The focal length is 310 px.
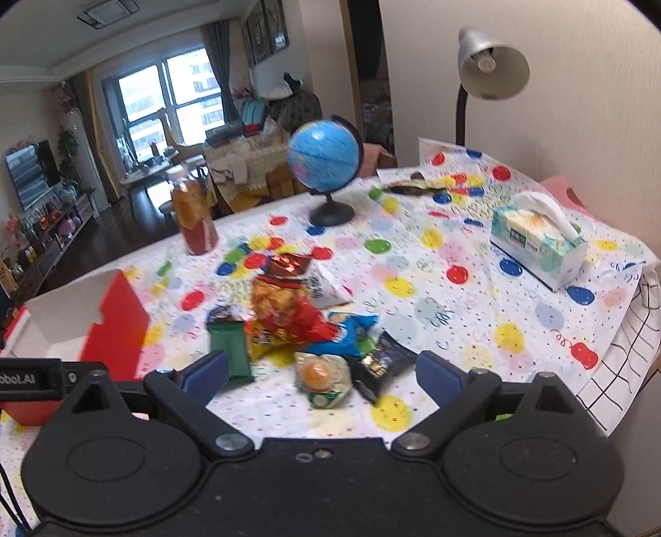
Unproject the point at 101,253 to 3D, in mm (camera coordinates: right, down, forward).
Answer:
(-2297, -297, 2562)

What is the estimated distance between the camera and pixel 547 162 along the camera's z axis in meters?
0.607

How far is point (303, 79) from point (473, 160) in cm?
191.3

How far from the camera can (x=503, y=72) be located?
400 mm

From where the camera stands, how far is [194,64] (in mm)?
3540

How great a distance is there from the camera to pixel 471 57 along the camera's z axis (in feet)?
1.299

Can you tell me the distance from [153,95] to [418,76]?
4.526 metres

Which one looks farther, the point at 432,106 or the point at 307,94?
the point at 307,94

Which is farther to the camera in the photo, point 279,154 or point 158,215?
point 158,215

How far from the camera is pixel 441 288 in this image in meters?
0.426

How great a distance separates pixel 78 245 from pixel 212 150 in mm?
2174

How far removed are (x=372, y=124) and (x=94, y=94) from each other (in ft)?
13.519

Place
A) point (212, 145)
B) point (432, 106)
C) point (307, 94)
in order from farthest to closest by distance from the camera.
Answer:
point (212, 145), point (307, 94), point (432, 106)

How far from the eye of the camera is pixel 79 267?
239.2 cm

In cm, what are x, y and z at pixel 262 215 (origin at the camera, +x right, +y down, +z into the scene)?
(-14.5, -15.7, 70.7)

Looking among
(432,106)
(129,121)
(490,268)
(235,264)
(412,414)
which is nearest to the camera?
(412,414)

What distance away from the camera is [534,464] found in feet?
0.137

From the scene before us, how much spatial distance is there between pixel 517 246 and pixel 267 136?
208.0 centimetres

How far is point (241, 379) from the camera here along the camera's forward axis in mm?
339

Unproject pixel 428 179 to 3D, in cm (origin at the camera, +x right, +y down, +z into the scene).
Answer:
(25.8, -25.5, 71.2)

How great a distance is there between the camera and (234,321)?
0.386m

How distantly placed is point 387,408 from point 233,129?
2958mm
